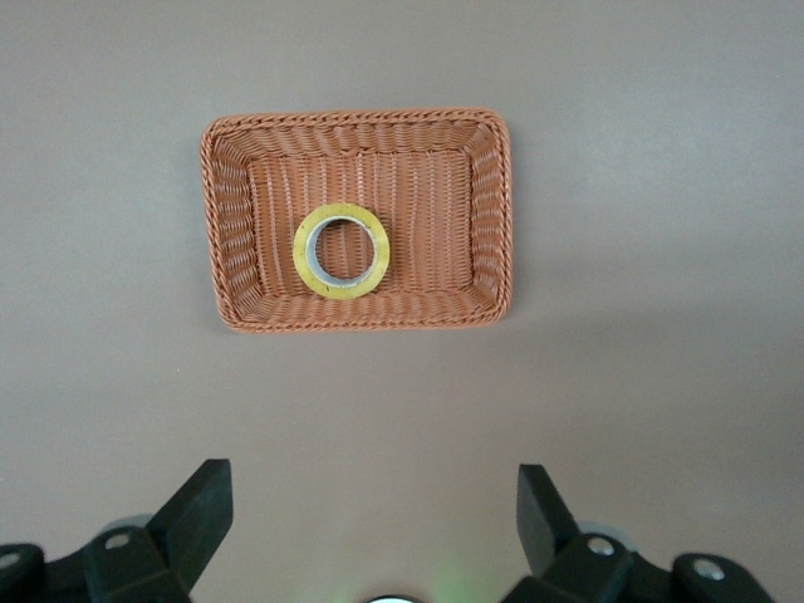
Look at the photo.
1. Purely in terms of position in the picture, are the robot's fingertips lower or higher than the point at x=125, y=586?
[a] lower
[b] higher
[b]
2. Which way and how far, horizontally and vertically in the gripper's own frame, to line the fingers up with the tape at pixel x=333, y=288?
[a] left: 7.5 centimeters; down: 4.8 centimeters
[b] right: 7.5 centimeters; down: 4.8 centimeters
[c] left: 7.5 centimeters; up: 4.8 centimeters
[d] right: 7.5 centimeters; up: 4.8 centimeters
[c]
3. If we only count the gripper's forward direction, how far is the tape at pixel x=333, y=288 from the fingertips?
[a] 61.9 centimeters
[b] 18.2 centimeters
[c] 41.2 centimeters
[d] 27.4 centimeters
[c]
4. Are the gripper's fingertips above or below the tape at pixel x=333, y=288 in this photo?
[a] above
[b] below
[b]
